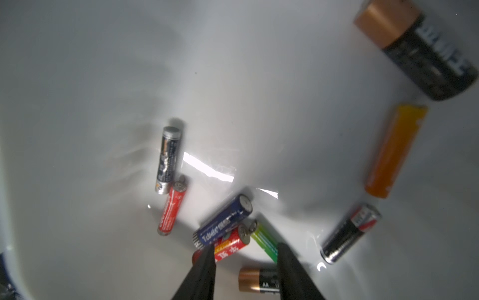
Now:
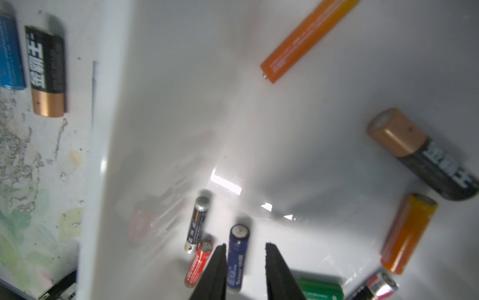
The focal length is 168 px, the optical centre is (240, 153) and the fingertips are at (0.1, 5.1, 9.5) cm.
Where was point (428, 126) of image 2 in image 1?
[425, 6]
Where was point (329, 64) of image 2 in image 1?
out of view
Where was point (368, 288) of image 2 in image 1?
[351, 221]
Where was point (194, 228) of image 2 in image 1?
[164, 162]
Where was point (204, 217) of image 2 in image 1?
[174, 148]
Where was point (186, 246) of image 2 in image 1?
[156, 186]
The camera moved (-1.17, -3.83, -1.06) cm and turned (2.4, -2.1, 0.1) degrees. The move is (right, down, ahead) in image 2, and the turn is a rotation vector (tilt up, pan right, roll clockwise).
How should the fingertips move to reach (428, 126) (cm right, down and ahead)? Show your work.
Match in image 1: (425, 6)
Lens distortion: small
Corrected for the turn = (425, 6) rotated by (-2.4, 2.1, -0.1) degrees = (432, 12)
Parallax in y = 12 - 126 = -114 px
Pixels from centre = 12 - 153 = -141 px
Depth = (focal length * move down - pixels from centre * move ahead) / parallax = (168 * (-3.83) - (-141) * (-1.06)) / (-114) = (-643.44 - 149.46) / (-114) = -792.9 / (-114) = 7.0 cm
Right of the camera = (x - centre x) * depth / focal length = (428 - 240) * 7.0 / 168 = 7.8 cm
Down from the camera = (y - centre y) * depth / focal length = (126 - 153) * 7.0 / 168 = -1.1 cm
Offset = (right, down, depth) - fingertips = (7.8, -1.1, 7.0) - (0.1, 5.1, 9.5) = (7.7, -6.2, -2.5) cm
Between the fingers? no
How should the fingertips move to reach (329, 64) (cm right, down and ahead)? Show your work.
Match in image 1: out of view, so can't triangulate
Depth by eye ~ 7.8 cm
Right of the camera ~ 4.2 cm
Down from the camera ~ -3.9 cm
Offset = (right, down, depth) - fingertips = (4.2, -3.9, 7.8) - (0.1, 5.1, 9.5) = (4.1, -9.0, -1.7) cm
Between the fingers? no
